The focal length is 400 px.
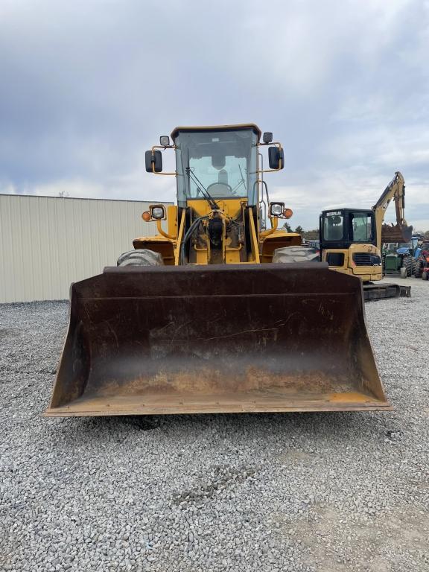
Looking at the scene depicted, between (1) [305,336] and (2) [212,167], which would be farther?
(2) [212,167]

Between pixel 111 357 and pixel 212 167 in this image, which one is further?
pixel 212 167

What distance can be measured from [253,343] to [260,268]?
650 mm

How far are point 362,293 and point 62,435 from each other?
257 cm

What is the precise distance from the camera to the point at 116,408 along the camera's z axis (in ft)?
9.05

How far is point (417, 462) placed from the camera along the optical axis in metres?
2.56

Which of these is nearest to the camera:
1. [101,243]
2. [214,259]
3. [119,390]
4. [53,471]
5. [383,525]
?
[383,525]

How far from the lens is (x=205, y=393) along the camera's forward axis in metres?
3.10

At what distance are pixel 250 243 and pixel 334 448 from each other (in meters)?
2.75

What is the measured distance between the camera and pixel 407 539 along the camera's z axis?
1.89 metres

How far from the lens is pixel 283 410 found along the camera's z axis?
2.67 meters

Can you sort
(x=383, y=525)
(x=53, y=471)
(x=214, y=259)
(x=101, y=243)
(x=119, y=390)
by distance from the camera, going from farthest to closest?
(x=101, y=243)
(x=214, y=259)
(x=119, y=390)
(x=53, y=471)
(x=383, y=525)

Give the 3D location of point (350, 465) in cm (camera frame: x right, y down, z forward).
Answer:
(86, 114, 251)

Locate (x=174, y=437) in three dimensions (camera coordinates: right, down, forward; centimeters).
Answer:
(-29, 110, 288)

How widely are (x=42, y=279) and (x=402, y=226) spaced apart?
1340cm

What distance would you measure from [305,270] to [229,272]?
0.62 m

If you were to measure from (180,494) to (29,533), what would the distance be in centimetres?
78

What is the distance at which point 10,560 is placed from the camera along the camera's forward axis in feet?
5.79

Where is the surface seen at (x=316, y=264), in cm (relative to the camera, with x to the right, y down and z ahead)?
(83, -18, 322)

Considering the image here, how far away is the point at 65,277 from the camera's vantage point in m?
12.0

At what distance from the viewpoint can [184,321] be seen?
337 cm

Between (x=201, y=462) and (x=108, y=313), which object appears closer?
(x=201, y=462)

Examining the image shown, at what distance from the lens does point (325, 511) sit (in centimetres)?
210
